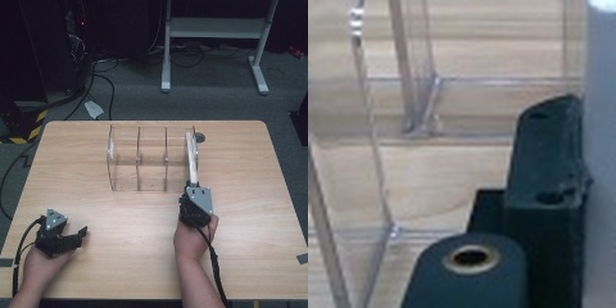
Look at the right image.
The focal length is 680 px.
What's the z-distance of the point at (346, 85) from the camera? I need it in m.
0.176 metres
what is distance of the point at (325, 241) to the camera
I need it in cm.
16.7 centimetres
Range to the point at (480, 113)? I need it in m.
0.281 metres
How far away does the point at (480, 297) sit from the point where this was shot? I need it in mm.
65 millimetres
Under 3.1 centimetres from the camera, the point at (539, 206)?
no
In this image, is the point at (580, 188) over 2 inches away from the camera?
yes
